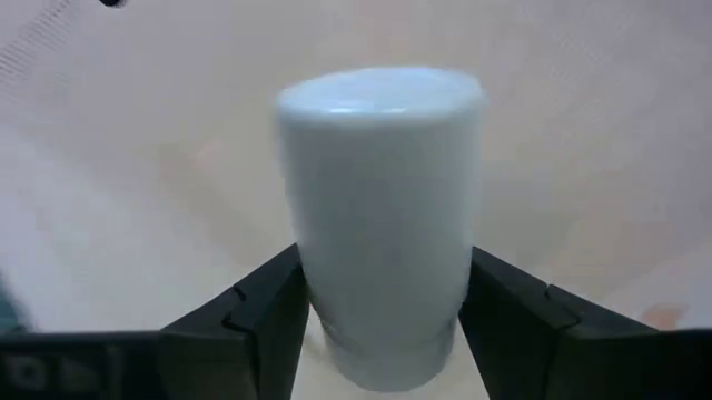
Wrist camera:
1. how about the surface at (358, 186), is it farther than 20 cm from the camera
No.
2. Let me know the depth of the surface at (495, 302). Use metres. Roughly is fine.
About 0.08 m from the camera.
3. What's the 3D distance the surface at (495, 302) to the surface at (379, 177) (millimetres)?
About 39 mm, straight-line.
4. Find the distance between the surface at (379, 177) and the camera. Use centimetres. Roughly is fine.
I'd say 7 cm.
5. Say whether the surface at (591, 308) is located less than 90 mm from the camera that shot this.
Yes.
